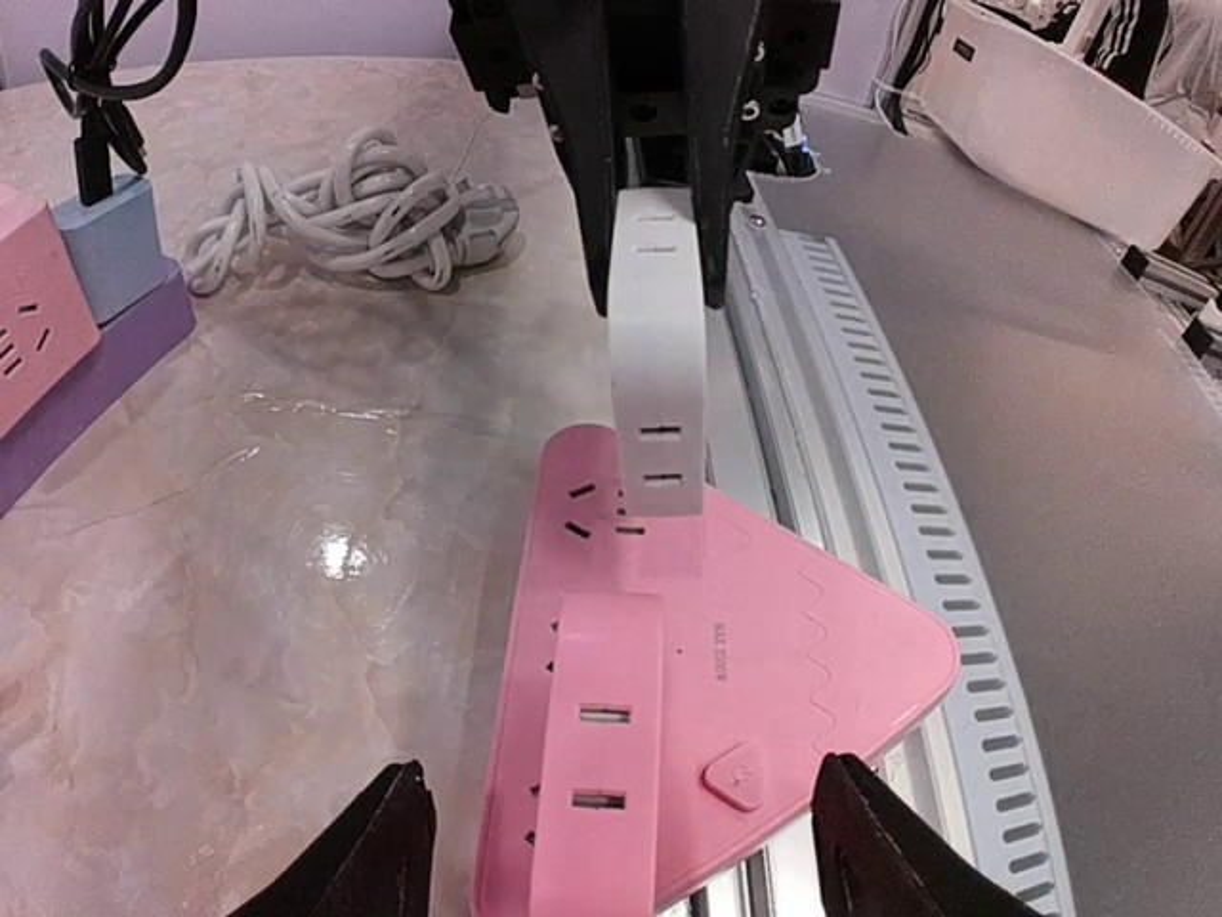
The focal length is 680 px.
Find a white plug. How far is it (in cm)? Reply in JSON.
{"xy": [653, 363], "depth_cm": 11.3}
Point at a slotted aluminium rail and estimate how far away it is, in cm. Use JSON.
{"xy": [841, 381], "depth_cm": 29.3}
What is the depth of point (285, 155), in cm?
35.5
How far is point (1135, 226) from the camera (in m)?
0.53
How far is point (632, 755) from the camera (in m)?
0.09
